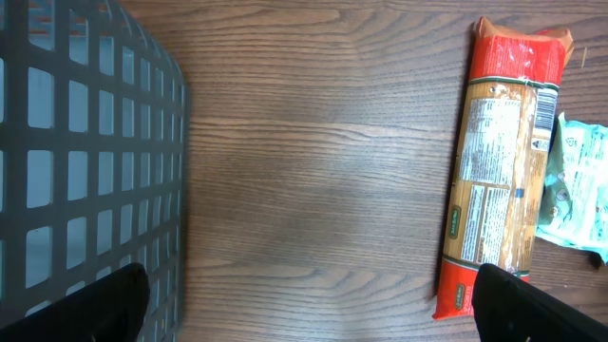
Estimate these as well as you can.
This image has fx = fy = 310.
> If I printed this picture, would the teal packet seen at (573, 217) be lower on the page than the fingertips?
No
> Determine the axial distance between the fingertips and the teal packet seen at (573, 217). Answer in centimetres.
17.3
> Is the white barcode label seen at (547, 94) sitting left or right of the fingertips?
right
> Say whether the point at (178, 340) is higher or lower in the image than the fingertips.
Lower
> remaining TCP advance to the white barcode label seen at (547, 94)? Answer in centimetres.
22.1
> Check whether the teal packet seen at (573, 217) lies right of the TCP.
Yes
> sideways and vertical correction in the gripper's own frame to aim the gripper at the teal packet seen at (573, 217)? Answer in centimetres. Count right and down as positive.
[25.6, 9.5]
